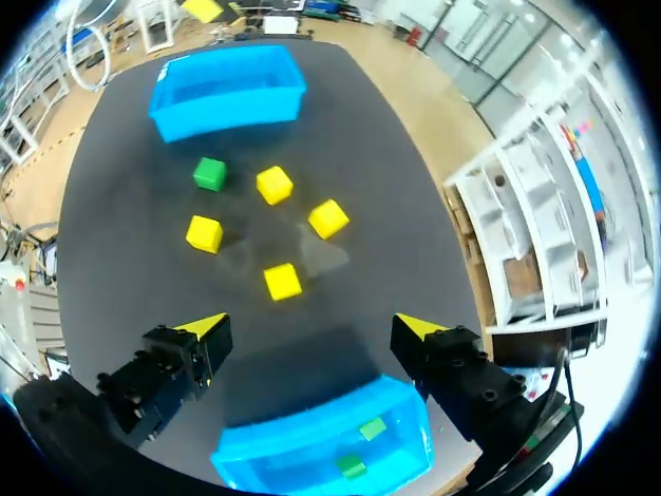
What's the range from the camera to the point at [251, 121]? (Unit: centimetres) 28.7
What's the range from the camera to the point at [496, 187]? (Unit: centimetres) 105.6
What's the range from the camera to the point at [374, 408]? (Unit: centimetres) 17.8
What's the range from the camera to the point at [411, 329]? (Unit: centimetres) 8.8
